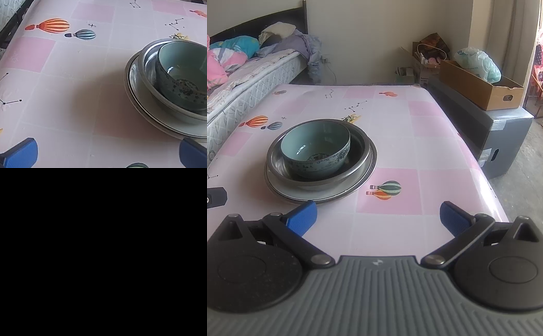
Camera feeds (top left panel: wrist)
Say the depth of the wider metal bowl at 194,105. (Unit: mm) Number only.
256
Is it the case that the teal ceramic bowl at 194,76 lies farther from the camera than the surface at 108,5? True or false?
False.
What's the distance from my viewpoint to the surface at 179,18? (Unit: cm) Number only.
54.1
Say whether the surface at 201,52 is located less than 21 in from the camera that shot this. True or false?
True.
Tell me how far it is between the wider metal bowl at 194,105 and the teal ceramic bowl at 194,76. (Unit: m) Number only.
0.087
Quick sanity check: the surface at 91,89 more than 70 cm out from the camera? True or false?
False.
